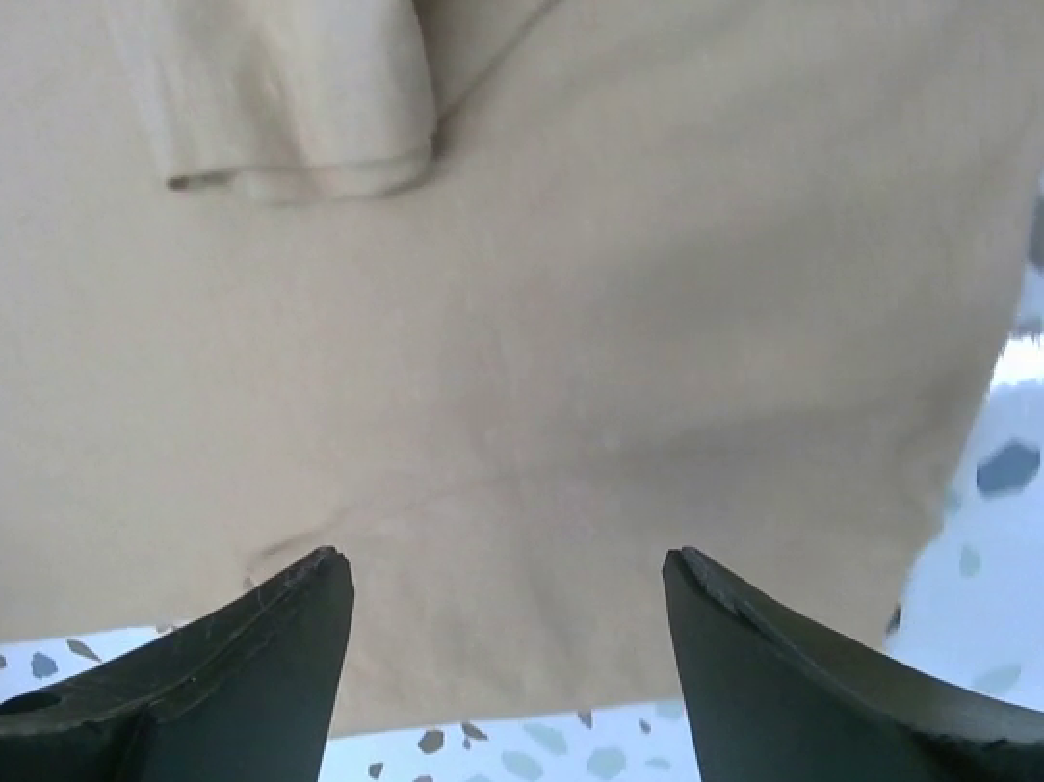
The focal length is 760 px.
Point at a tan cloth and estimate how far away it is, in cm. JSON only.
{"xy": [686, 297], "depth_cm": 19.8}
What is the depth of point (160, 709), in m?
0.073
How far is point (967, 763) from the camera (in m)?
0.052
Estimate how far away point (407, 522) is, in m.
0.250
